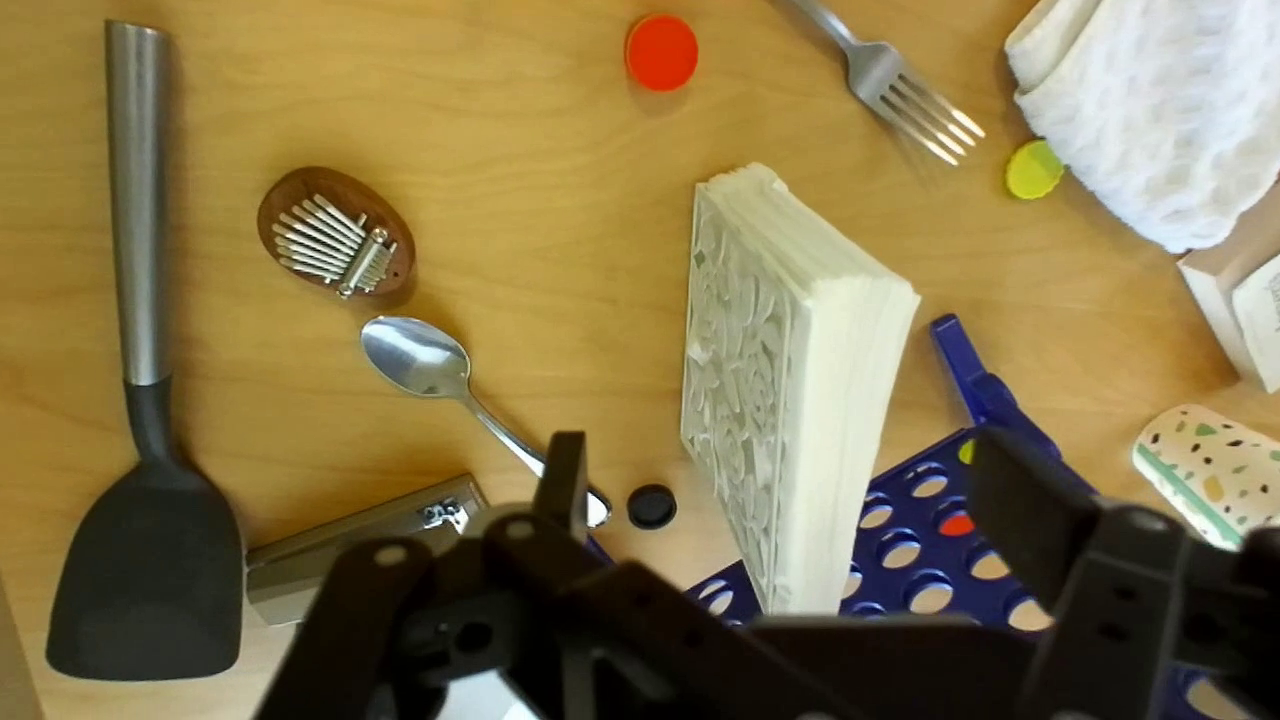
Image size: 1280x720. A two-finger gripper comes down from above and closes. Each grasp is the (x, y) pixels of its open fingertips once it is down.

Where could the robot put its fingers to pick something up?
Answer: [[395, 397], [467, 316]]

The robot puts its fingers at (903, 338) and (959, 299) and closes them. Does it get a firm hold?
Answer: No

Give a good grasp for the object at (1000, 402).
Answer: [[943, 397], [1010, 355]]

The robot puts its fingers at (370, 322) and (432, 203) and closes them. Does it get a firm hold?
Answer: No

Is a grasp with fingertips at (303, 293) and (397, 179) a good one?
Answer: Yes

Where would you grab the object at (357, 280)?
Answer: [[308, 289], [380, 170]]

